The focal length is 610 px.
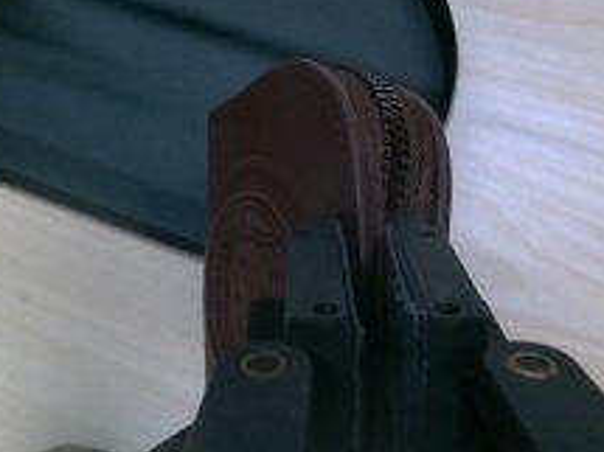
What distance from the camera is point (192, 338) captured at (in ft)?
0.90

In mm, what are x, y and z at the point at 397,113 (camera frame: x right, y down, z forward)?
(22, -26, 142)

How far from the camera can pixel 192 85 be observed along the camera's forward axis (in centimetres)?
26.8

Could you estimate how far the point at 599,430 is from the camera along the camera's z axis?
59mm

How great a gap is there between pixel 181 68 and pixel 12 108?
80 millimetres

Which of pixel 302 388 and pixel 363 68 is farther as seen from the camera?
pixel 363 68

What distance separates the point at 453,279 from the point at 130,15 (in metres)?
0.23

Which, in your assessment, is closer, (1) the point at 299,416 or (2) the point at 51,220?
(1) the point at 299,416

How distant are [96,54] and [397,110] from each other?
17.9 centimetres

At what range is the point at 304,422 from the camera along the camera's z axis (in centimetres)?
6.2

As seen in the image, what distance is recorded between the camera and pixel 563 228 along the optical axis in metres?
0.26

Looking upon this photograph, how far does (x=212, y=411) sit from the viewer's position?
0.06 m

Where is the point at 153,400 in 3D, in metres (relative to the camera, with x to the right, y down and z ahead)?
(-0.067, 0.079, 0.275)

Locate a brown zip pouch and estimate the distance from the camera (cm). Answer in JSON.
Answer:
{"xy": [316, 195], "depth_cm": 13.7}

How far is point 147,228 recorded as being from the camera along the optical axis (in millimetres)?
272

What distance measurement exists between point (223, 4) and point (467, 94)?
0.368 ft

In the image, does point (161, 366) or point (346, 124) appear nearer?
point (346, 124)

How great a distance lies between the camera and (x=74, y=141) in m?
0.28
